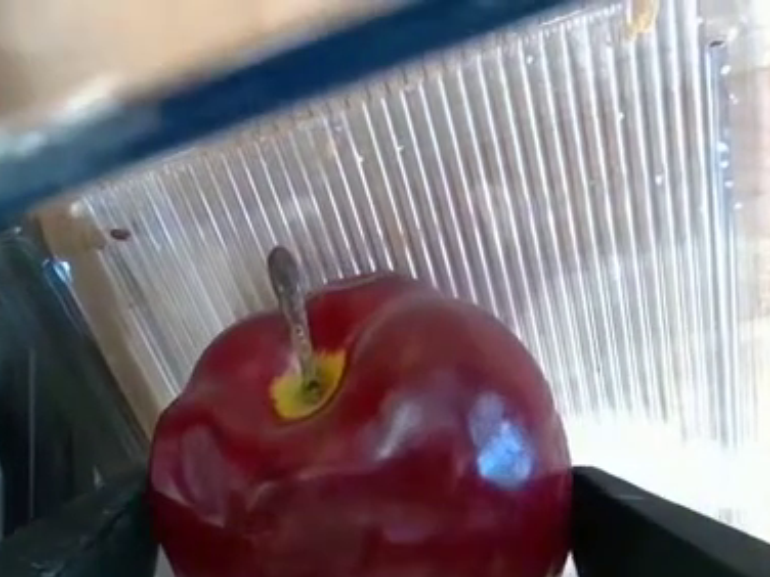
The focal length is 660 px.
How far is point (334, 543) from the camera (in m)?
0.087
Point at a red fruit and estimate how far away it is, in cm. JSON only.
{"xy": [363, 502], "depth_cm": 8.5}
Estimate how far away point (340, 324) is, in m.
0.097
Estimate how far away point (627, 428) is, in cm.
13.8
